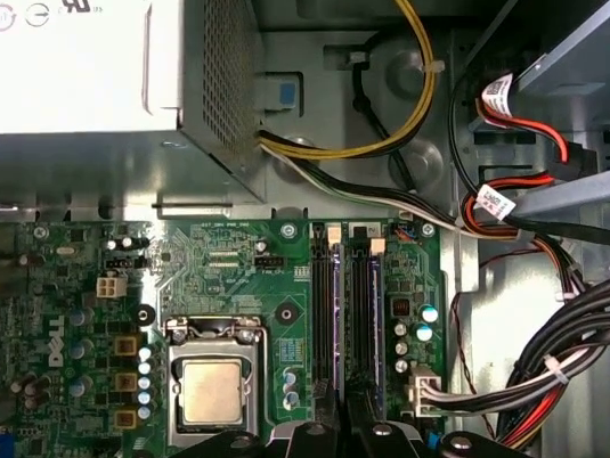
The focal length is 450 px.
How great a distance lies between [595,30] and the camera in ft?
0.424

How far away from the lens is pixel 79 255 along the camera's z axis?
0.241m

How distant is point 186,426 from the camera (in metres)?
0.229

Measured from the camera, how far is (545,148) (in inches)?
9.48

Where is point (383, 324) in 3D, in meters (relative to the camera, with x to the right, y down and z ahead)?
(0.036, 0.044, 0.208)

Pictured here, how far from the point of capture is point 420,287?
0.234m

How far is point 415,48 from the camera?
251mm

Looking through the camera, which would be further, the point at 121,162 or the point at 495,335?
the point at 495,335

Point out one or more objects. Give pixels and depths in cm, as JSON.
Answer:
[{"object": "motherboard", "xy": [235, 251], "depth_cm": 23.8}]

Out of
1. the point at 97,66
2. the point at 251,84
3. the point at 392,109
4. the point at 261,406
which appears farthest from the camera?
the point at 392,109

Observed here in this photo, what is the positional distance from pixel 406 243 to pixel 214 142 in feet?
0.442

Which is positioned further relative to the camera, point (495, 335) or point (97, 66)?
point (495, 335)

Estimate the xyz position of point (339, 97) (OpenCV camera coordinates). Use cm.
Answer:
(1.9, -7.4, 25.2)

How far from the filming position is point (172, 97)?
99 mm

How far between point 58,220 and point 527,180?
0.235 meters

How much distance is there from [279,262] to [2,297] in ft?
0.490

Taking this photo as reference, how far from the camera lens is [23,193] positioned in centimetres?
19.7

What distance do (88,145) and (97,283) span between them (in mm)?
134
